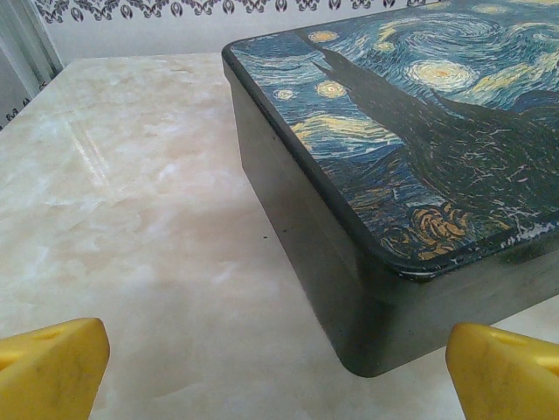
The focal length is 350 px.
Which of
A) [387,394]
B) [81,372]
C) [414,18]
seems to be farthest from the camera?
[414,18]

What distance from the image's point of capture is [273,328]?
16.9cm

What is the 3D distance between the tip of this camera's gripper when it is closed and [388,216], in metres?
0.049

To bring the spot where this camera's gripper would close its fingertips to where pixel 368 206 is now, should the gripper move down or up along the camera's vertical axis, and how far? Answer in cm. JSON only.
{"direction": "up", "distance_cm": 3.6}

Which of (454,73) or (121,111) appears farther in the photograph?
(121,111)

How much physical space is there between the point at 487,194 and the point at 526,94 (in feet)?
0.228

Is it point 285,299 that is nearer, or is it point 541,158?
point 541,158

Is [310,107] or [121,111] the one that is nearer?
[310,107]

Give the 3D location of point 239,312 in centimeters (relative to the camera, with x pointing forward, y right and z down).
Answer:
(17.6, -1.7, 5.1)

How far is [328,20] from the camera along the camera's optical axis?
1.283 ft

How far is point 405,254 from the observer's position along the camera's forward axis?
96 mm

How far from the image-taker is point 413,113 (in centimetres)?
14.1

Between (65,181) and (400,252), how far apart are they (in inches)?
9.93

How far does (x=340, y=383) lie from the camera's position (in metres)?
0.150

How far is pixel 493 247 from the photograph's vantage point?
9.7 cm

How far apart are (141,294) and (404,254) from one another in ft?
0.474

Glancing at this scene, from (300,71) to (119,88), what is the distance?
0.859ft

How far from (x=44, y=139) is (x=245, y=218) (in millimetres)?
210

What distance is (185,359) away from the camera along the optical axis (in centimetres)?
16.1

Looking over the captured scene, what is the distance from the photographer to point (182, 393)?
0.493ft

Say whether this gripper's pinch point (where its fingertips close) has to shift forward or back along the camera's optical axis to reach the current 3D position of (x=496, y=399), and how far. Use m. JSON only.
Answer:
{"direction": "back", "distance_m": 0.019}

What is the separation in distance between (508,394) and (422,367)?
8.9 centimetres

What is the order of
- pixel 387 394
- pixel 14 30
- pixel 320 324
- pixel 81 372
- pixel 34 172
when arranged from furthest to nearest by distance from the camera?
pixel 14 30, pixel 34 172, pixel 320 324, pixel 387 394, pixel 81 372

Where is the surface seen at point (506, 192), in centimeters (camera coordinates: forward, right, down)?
(10.9, 7.4, -0.6)

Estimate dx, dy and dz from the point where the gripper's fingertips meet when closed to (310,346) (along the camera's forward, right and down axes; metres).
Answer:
(0.068, 0.017, 0.029)

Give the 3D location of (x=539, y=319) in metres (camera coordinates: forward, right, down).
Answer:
(0.165, 0.129, 0.052)

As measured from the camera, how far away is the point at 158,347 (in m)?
0.165
